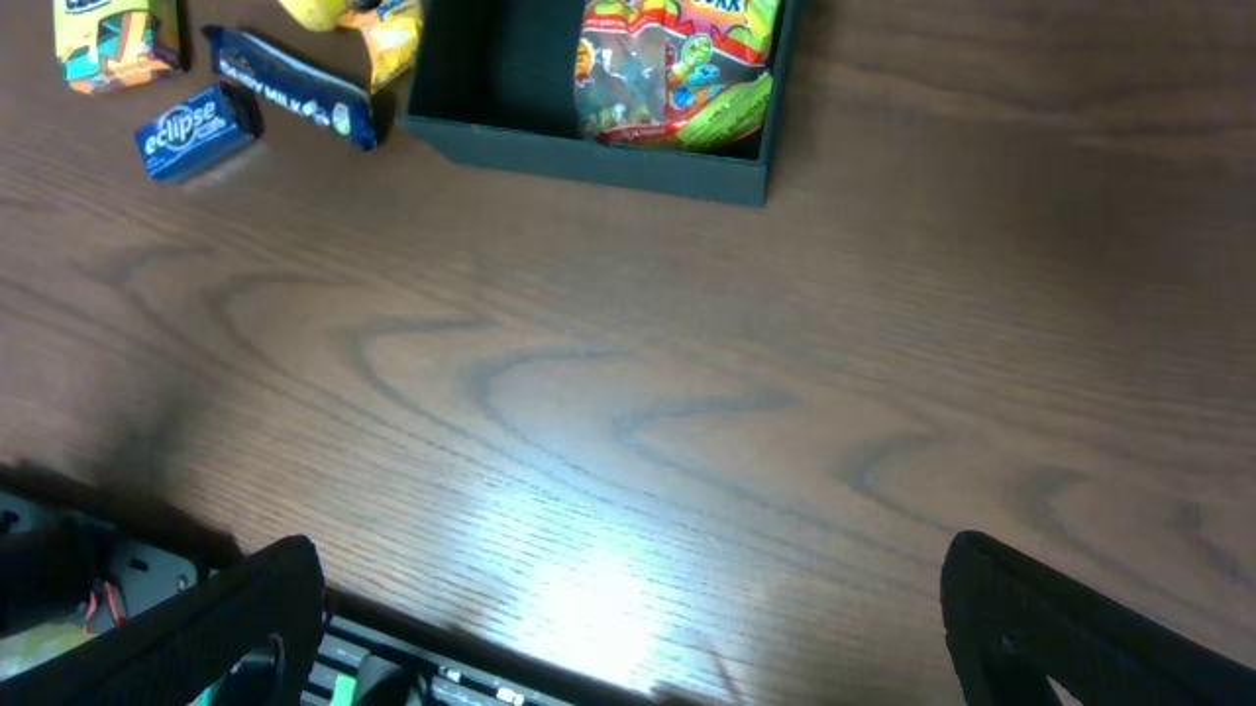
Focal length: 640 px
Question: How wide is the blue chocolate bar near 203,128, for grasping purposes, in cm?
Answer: approximately 4.2 centimetres

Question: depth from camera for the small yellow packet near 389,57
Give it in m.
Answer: approximately 0.397 metres

